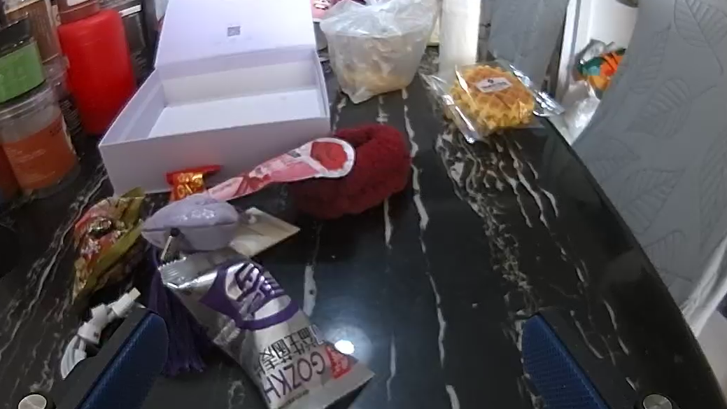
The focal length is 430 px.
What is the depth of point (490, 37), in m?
0.883
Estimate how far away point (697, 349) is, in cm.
20.6
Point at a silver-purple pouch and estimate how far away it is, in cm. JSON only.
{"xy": [239, 304], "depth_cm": 23.3}
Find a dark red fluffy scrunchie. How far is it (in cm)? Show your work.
Position in the image: (383, 162)
Edge pixels: (292, 195), (408, 147)
Apparent span = sqrt((408 - 292)**2 + (195 - 147)**2) = 126 px
Physical span ~ 10.2 cm
Depth = focal length * physical span / apparent span = 430 * 10.2 / 126 = 34.8 cm
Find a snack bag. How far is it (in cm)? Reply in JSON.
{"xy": [488, 99], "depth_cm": 41.7}
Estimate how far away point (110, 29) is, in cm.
45.9
